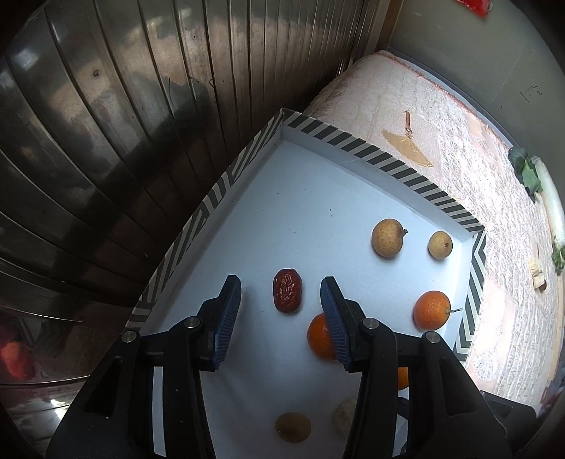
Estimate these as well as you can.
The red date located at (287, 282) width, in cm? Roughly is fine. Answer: 2 cm
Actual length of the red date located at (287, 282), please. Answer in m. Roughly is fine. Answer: 0.03 m
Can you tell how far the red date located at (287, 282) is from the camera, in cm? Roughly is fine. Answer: 13 cm
